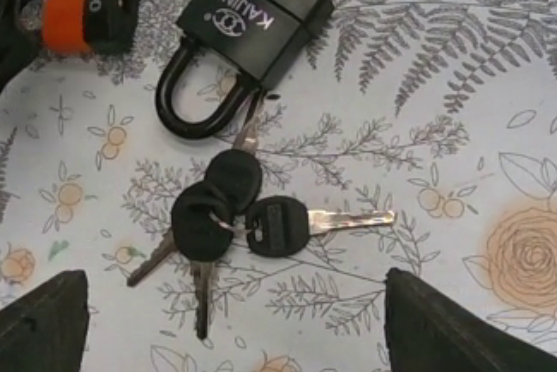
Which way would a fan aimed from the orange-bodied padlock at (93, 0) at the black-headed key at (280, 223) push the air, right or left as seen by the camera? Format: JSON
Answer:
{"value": "right"}
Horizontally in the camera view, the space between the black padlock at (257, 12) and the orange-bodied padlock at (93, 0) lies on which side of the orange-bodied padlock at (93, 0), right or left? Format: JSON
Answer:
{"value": "right"}
